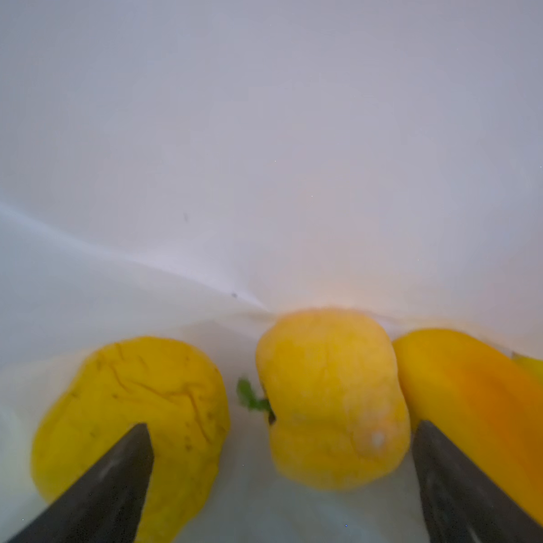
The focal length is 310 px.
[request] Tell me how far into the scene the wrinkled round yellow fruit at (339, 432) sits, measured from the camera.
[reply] Around 4.7 inches
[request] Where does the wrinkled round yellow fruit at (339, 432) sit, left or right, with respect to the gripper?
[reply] Right
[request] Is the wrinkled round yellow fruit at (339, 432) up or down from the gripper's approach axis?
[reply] Down
